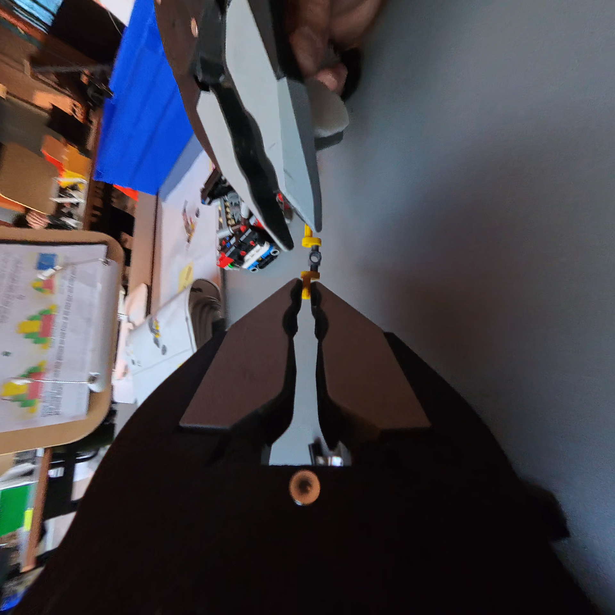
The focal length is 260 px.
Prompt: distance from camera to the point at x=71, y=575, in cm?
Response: 4.2 cm or so.

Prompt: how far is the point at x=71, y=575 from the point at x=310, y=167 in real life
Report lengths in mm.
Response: About 145 mm, straight-line.

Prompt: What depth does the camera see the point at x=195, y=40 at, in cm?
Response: Estimated at 13.1 cm.

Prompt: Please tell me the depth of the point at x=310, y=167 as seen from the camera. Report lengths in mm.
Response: 125 mm from the camera.

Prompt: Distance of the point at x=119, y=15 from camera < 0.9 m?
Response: yes

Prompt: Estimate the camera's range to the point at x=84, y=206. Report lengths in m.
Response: Somewhere near 1.512 m.

